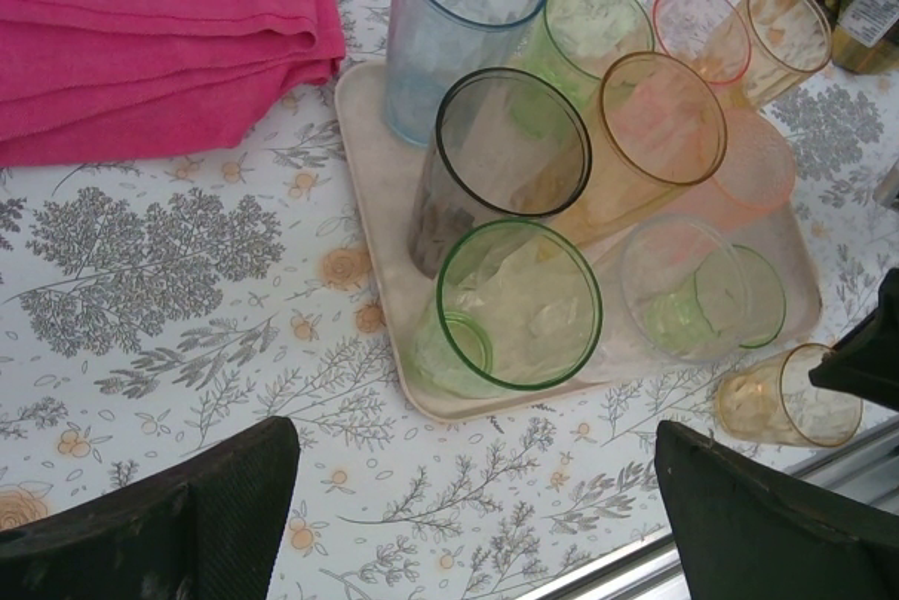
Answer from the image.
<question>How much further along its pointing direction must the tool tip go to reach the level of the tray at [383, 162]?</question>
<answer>29 cm</answer>
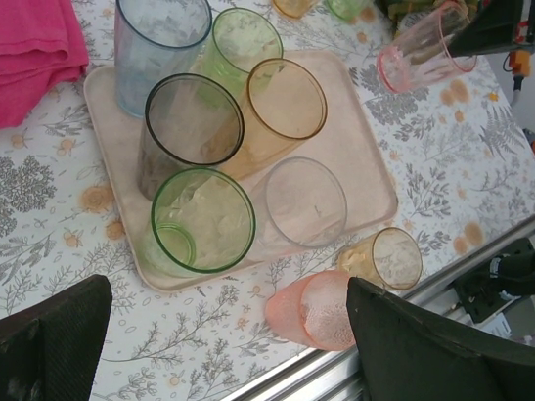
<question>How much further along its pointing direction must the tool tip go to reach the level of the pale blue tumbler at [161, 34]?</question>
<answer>28 cm</answer>
